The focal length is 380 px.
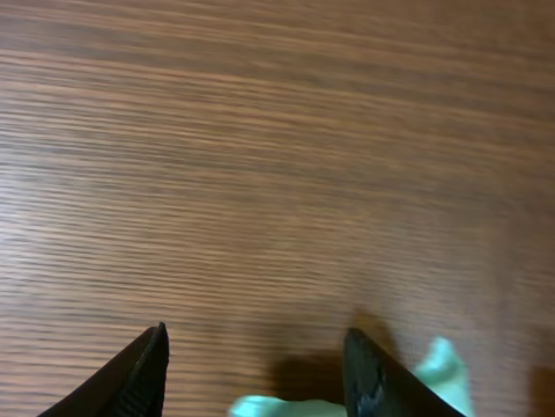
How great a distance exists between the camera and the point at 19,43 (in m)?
0.142

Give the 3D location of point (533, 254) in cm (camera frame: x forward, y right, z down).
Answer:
(16.3, 10.8, 1.9)

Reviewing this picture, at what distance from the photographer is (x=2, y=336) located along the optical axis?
13.0 cm

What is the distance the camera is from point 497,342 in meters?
0.157

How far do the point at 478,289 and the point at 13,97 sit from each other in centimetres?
20.2

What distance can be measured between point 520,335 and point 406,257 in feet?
0.188

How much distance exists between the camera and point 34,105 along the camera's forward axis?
0.141 m

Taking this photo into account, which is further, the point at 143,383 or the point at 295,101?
the point at 295,101

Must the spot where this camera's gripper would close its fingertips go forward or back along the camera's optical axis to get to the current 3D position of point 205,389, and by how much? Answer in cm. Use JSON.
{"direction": "forward", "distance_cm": 4.4}

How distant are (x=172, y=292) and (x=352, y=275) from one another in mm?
71

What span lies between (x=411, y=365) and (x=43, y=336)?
141 millimetres

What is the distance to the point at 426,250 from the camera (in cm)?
15.7

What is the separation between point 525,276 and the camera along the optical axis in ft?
0.531

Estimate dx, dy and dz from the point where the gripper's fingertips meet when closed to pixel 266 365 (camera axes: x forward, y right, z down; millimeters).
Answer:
(48, 2, 25)

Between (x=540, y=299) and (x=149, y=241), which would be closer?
(x=149, y=241)

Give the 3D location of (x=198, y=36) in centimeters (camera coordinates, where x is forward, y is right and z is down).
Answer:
(15.4, -3.3, -7.2)

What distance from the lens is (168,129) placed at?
0.148 m

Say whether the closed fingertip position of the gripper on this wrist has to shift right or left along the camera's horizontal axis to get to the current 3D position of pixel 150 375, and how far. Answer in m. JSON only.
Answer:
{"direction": "left", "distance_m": 0.021}

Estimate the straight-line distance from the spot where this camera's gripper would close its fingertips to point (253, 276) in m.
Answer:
0.052

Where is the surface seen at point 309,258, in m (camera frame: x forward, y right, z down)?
(0.150, 0.012, 0.020)

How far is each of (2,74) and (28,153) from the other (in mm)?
34

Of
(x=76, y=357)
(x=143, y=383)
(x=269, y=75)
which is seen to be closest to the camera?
(x=143, y=383)

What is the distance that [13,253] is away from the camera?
0.133m

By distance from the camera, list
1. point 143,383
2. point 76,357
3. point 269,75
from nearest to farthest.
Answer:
point 143,383 < point 76,357 < point 269,75

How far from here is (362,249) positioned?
15.4 cm

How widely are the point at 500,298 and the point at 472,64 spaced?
0.335ft

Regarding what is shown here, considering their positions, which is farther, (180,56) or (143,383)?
(180,56)
